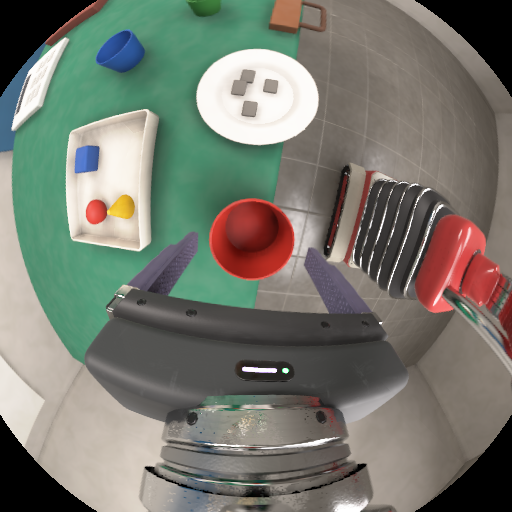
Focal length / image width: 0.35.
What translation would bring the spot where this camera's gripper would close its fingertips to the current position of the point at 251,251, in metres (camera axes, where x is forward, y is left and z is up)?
(0.106, 0.004, 0.000)

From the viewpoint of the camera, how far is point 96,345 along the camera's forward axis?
4.0cm

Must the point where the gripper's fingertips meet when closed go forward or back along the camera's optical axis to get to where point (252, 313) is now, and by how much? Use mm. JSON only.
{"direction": "back", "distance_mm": 133}

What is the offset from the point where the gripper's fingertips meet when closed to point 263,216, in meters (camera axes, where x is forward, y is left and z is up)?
(0.081, -0.016, 0.056)

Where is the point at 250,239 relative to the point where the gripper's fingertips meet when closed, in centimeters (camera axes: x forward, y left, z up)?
(9.7, 0.6, 2.0)

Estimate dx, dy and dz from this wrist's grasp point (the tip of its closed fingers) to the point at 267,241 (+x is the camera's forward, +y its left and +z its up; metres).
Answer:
(0.099, -0.023, 0.017)

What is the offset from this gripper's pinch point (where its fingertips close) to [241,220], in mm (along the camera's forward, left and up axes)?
(83, 20, 50)

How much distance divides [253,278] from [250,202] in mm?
120

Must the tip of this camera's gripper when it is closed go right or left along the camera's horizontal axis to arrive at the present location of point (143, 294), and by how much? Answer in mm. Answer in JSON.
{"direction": "left", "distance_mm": 49}

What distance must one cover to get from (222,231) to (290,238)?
0.352 ft

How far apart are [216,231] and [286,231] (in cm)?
9.9

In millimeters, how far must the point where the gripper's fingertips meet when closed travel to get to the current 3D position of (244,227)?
98

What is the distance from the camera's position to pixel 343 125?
0.829 m

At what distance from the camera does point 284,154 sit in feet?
3.023

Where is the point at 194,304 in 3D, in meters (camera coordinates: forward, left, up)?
(0.074, 0.027, -0.021)

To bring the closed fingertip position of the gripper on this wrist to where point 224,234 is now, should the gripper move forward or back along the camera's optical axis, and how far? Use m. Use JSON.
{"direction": "forward", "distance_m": 0.082}

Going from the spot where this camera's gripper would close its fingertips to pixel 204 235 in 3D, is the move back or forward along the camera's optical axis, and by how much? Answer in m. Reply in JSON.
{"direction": "forward", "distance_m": 0.096}

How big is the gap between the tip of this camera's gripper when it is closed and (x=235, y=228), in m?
0.101

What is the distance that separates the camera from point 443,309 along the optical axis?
0.357 meters

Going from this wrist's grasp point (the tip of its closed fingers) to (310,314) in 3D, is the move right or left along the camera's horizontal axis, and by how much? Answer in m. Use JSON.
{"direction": "right", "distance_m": 0.029}
